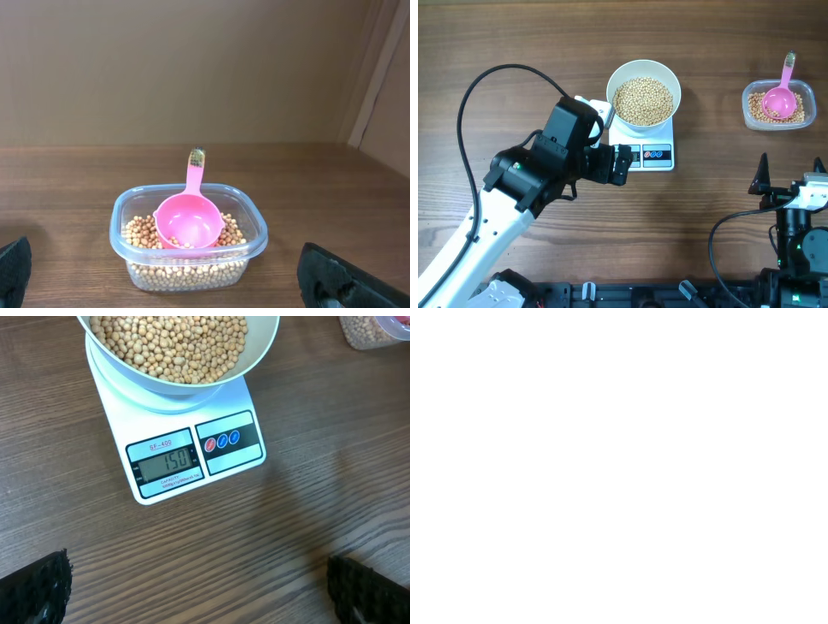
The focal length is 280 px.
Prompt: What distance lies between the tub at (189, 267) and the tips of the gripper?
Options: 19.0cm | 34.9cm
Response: 19.0cm

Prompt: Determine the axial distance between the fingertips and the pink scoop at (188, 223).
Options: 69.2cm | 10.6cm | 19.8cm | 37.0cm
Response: 19.8cm

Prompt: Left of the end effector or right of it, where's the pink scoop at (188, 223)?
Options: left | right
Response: right

